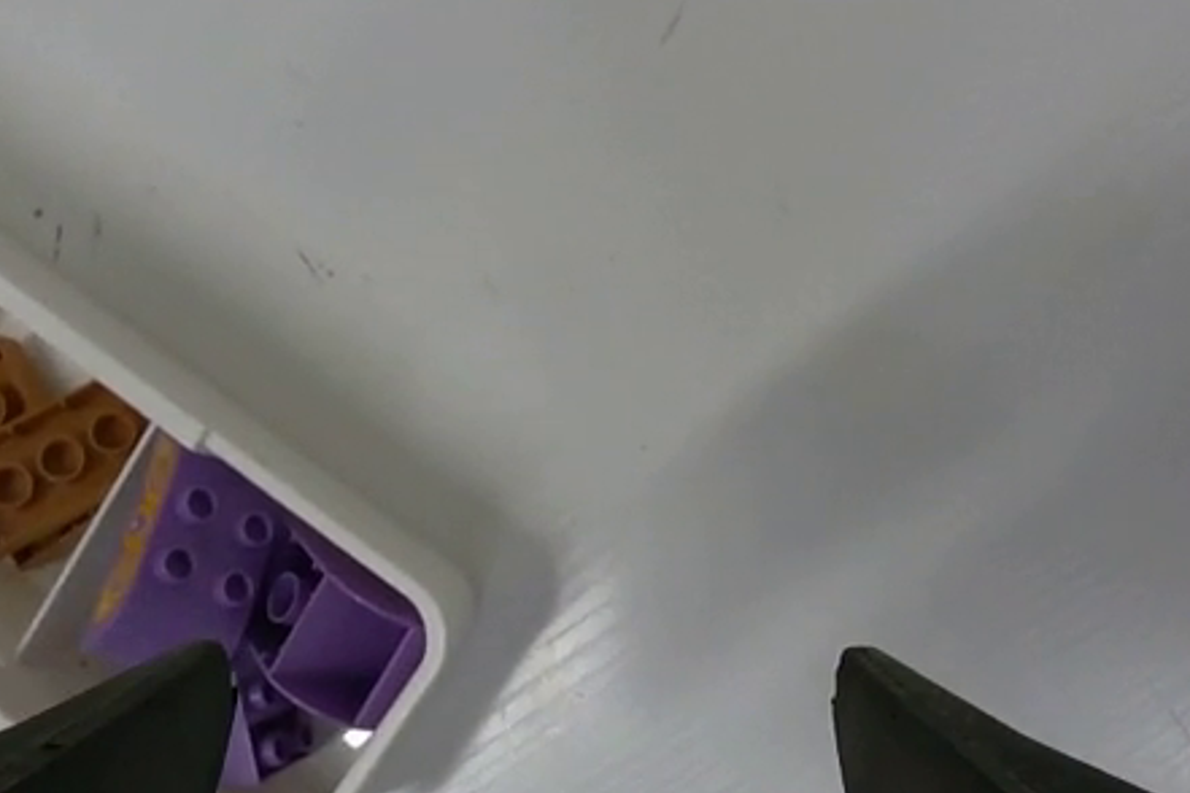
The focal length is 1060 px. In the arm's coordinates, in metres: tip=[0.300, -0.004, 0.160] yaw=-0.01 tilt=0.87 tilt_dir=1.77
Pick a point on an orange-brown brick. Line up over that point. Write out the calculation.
Orange-brown brick: at (20, 486)
Where the gripper would land: (679, 592)
Gap right in the picture ≈ -0.187 m
Gap up in the picture ≈ 0.028 m
Picture right, in the arm's axes = (cos(yaw), sin(yaw)) = (cos(-0.01), sin(-0.01)) = (1.000, -0.010)
Picture up, in the arm's axes = (-sin(yaw), cos(yaw)) = (0.010, 1.000)
Move = gap right * picture right + gap up * picture up = -0.187 * (1.000, -0.010) + 0.028 * (0.010, 1.000) = (-0.187, 0.030) m
New position = tip + move = (0.300, -0.004) + (-0.187, 0.030) = (0.113, 0.026) m
Distance to move = sqrt((-0.187)^2 + 0.030^2) = 0.189 m
Lined up before moving (within 0.02 m)? 0.189 >= 0.02, so no
